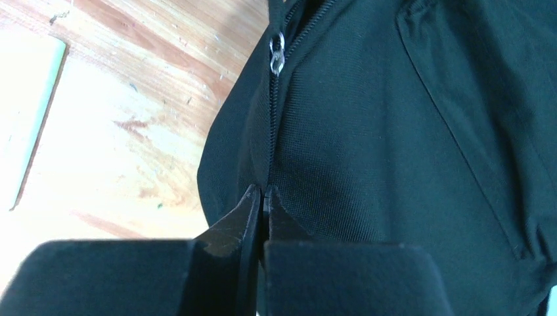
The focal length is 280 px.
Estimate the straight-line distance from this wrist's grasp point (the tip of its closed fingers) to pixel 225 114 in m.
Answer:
0.057

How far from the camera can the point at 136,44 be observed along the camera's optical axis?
8.30 inches

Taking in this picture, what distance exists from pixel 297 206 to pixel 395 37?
0.136 meters

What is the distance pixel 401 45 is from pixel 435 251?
147 millimetres

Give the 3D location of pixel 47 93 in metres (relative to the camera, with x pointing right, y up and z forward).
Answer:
(-0.158, 0.043, 0.194)

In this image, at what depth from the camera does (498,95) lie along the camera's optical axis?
0.628ft

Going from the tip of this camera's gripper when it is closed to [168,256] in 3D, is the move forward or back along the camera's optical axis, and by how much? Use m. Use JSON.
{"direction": "back", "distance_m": 0.117}

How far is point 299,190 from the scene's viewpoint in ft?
0.466

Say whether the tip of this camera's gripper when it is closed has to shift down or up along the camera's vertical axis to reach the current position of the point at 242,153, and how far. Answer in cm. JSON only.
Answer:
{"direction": "up", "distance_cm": 2.1}

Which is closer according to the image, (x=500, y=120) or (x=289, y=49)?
(x=289, y=49)

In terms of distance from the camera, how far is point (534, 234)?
0.691 ft

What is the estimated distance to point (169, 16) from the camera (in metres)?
0.217

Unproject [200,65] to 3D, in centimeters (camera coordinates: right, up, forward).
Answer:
(-6.1, 7.3, 22.8)

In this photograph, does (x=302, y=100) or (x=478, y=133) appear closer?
(x=302, y=100)

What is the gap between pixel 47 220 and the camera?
202 millimetres

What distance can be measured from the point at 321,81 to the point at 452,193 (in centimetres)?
14.0

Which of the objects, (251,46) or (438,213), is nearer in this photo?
(438,213)

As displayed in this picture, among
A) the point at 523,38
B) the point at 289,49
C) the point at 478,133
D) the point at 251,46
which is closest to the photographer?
the point at 289,49

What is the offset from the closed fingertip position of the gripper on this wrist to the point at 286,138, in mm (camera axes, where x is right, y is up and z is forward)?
(11, 28, -11)

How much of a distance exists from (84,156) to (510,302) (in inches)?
13.58

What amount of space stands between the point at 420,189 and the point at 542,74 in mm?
106

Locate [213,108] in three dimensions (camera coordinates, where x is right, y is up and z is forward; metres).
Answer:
(-0.052, 0.040, 0.234)

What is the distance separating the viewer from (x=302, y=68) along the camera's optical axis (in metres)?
0.139

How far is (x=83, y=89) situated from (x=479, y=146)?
29.2cm

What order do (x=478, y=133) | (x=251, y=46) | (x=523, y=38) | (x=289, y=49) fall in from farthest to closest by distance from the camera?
(x=251, y=46)
(x=478, y=133)
(x=523, y=38)
(x=289, y=49)

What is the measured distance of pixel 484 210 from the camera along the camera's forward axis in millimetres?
213

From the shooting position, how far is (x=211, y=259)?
0.040 meters
